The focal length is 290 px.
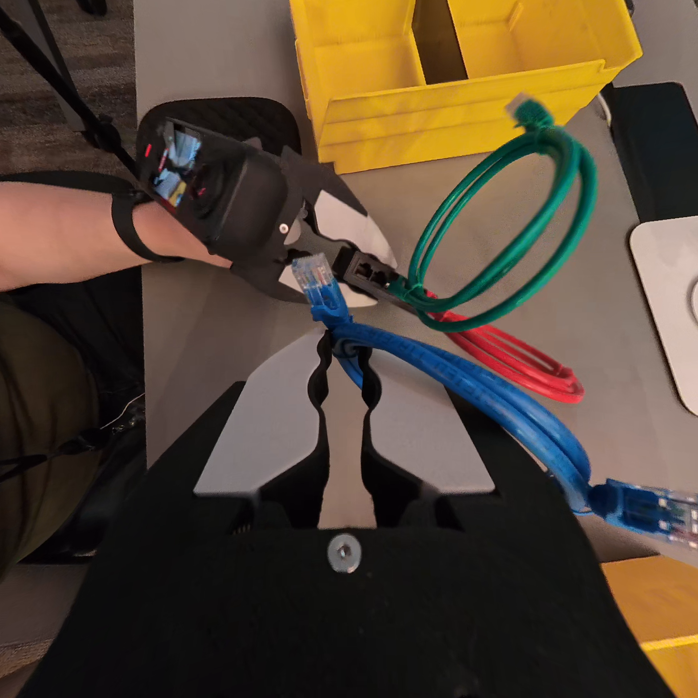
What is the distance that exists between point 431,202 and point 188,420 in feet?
1.185

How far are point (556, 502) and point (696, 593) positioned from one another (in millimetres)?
315

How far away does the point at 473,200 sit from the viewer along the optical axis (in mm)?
347

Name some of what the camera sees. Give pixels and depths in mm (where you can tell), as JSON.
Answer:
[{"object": "green cord", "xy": [510, 234]}, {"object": "red cord", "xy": [510, 358]}, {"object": "switch", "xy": [364, 270], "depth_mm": 235}, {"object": "yellow divided bin", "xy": [453, 105], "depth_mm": 276}, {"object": "coiled blue cord", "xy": [434, 362]}]

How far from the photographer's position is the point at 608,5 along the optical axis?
0.894 feet

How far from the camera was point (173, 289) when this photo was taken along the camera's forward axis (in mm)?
321

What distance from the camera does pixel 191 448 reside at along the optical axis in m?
0.073

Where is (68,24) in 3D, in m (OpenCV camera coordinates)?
(-1.208, -1.395, 1.259)

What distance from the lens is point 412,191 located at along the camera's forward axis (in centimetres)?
34.8

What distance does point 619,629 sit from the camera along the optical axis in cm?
4.5

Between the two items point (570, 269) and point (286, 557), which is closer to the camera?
point (286, 557)

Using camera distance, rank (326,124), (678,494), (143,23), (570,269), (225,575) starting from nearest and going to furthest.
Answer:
(225,575) < (678,494) < (326,124) < (570,269) < (143,23)

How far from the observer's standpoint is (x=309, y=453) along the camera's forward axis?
0.236 feet

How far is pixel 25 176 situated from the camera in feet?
1.468

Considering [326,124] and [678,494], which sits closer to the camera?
[678,494]

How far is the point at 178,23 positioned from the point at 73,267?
364 mm

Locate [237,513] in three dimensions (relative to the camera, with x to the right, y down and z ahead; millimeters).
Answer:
(-23, 34, 60)

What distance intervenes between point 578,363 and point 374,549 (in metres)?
0.362
